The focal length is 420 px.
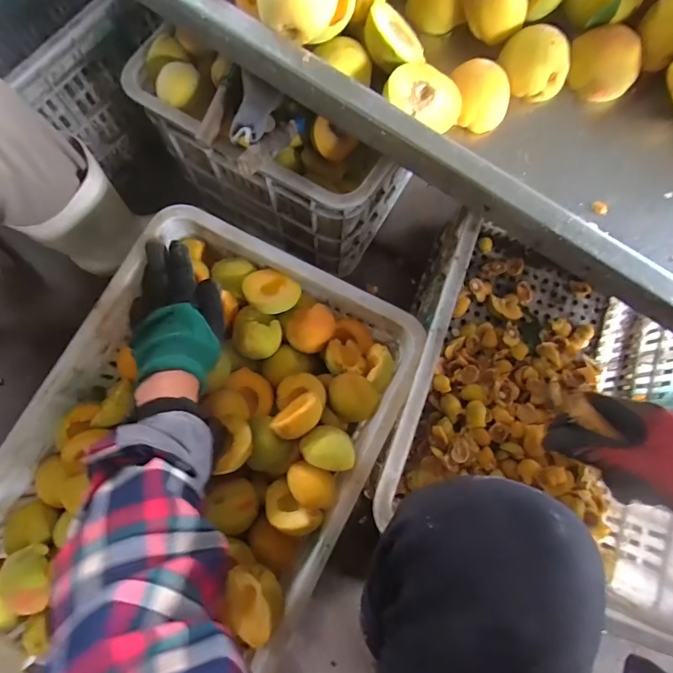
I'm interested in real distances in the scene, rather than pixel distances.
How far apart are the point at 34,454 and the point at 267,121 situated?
465mm

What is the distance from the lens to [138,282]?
49.4 centimetres

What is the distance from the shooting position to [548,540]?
8.93 inches

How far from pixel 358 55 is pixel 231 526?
1.571ft

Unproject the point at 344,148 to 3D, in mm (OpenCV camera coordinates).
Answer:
(10, -248, 552)

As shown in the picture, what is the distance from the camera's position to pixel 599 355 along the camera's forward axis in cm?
76.7

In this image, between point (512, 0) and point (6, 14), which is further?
point (6, 14)

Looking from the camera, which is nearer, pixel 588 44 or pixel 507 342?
pixel 588 44

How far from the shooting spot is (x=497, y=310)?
2.445 feet

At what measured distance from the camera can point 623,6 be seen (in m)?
0.357

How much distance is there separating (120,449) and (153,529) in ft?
0.225

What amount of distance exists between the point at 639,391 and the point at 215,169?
71.7 centimetres

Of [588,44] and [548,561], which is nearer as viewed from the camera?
[548,561]

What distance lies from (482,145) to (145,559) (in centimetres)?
42.4

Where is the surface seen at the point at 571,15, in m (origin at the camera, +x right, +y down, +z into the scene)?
(0.209, -0.285, 0.373)

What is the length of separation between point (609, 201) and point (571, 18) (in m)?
0.167

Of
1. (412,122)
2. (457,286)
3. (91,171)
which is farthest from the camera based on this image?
(91,171)

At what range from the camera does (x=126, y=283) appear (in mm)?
485

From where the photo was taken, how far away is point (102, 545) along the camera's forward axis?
27.2 cm

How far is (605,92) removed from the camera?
0.382 m

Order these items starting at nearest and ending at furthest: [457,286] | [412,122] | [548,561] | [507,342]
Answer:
1. [548,561]
2. [412,122]
3. [457,286]
4. [507,342]

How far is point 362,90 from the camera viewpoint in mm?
326

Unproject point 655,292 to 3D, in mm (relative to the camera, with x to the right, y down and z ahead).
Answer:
(231, -32, 303)
